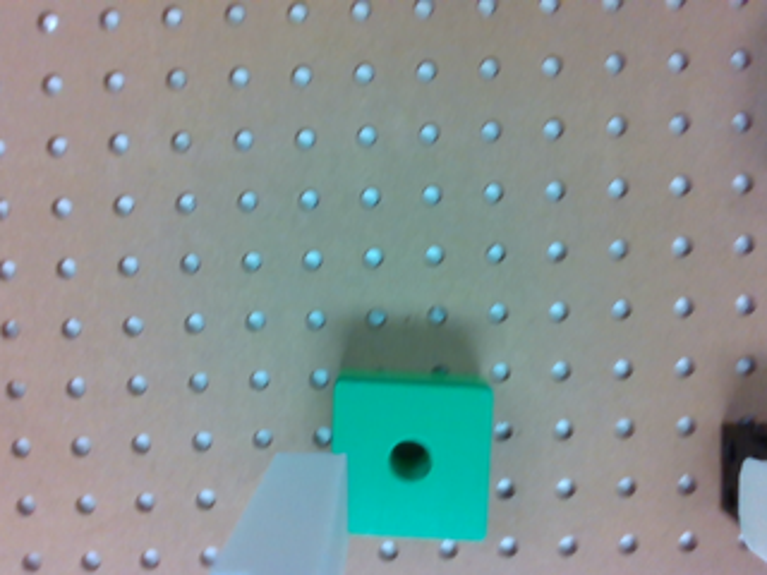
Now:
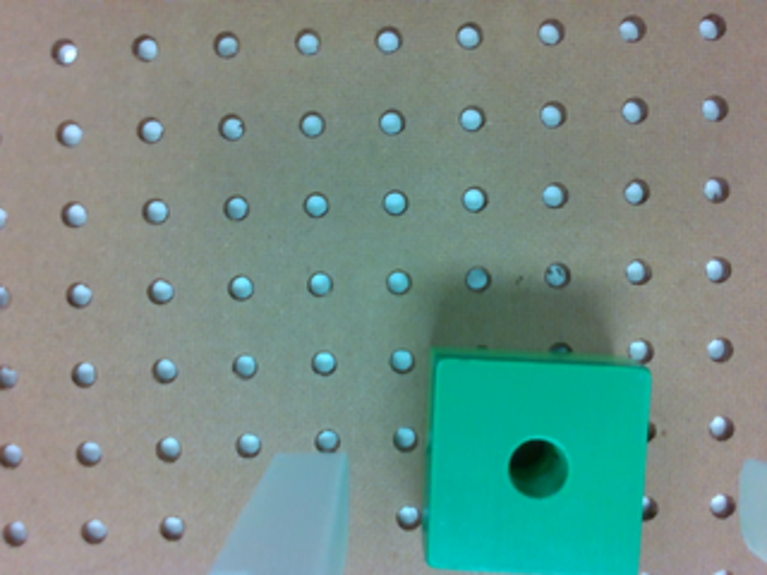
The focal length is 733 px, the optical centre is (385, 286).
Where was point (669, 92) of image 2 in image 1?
[521, 178]
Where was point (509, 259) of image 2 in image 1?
[399, 303]
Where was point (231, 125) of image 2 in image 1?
[185, 202]
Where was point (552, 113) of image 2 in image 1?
[431, 194]
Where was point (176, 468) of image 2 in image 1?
[147, 458]
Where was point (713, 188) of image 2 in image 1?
[554, 251]
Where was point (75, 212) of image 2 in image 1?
[67, 265]
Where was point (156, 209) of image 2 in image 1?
[129, 264]
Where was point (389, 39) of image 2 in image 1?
[306, 136]
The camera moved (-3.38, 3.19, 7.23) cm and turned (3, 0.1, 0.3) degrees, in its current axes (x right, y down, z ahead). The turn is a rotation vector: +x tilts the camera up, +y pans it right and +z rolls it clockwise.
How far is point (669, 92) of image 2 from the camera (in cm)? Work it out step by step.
Same point in image 1: (521, 178)
Lens distortion: small
With the camera's turn undone = (521, 178) rotated by (-3, -0.1, -0.3) degrees = (518, 216)
Disparity in x = 518 - 669 = -151 px
Pixels from centre = 518 - 385 = 133 px
Depth = (focal length * move right - pixels from centre * move ahead) / disparity = (733 * (-3.38) - 133 * 7.23) / (-151) = (-2477.54 - 961.59) / (-151) = -3439.13 / (-151) = 22.8 cm
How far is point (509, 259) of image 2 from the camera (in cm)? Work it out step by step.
Same point in image 1: (399, 303)
Lens distortion: small
With the camera's turn undone = (399, 303) rotated by (-3, -0.1, -0.3) degrees = (398, 341)
Disparity in x = 398 - 509 = -111 px
Pixels from centre = 398 - 385 = 13 px
Depth = (focal length * move right - pixels from centre * move ahead) / disparity = (733 * (-3.38) - 13 * 7.23) / (-111) = (-2477.54 - 93.99) / (-111) = -2571.53 / (-111) = 23.2 cm
